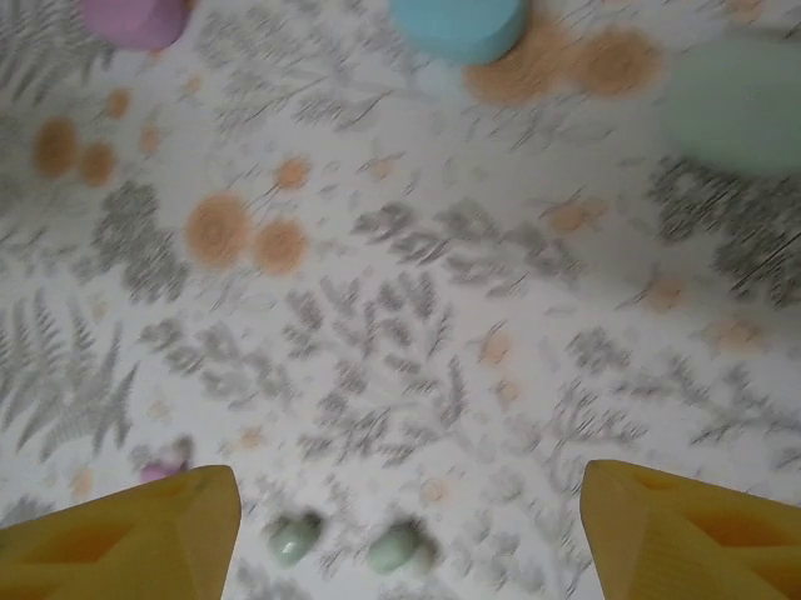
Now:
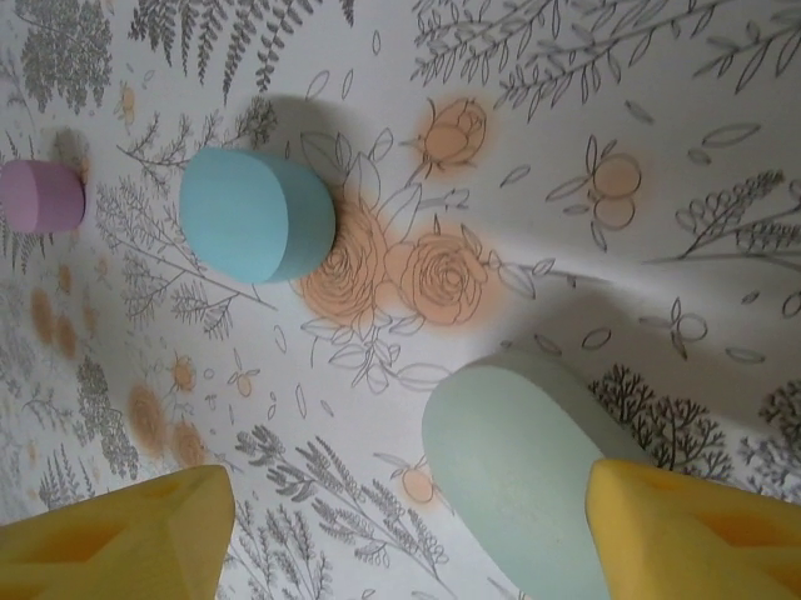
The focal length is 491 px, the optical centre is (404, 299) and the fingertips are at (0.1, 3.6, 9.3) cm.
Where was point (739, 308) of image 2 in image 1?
out of view
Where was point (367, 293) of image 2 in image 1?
[538, 79]
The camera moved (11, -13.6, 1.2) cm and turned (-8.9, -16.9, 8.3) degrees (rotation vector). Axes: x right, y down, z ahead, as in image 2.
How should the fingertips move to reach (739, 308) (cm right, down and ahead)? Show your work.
Same point in image 1: out of view, so can't triangulate
Depth ≈ 9.9 cm
Right of the camera = (x − centre x) × depth ÷ focal length = (739 − 404) × 9.9 ÷ 491 = 6.8 cm
Down from the camera = (y − centre y) × depth ÷ focal length = (308 − 299) × 9.9 ÷ 491 = 0.2 cm
Offset = (right, down, depth) − fingertips = (6.8, 0.2, 9.9) − (0.1, 3.6, 9.3) = (6.7, -3.4, 0.6) cm
If I closed now, would that point be between the fingertips? no
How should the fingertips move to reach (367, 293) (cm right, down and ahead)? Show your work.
Same point in image 1: (538, 79)
Lens distortion: small
Without the rotation = (538, 79) rotated by (8.9, 16.9, -8.3) degrees = (686, -94)
Disparity in y = -94 − 293 = -387 px
Pixels from centre = -94 − 299 = -393 px
Depth = (focal length × move down − pixels from centre × move ahead) ÷ disparity = (491 × (-13.6) − (-393) × 1.2) ÷ (-387) = (-6677.6 − (-471.6)) ÷ (-387) = -6206 ÷ (-387) = 16.0 cm
Right of the camera = (x − centre x) × depth ÷ focal length = (367 − 404) × 16.0 ÷ 491 = -1.2 cm
Down from the camera = (y − centre y) × depth ÷ focal length = (293 − 299) × 16.0 ÷ 491 = -0.2 cm
Offset = (right, down, depth) − fingertips = (-1.2, -0.2, 16.0) − (0.1, 3.6, 9.3) = (-1.3, -3.8, 6.7) cm
If I closed now, would that point be between the fingertips? no
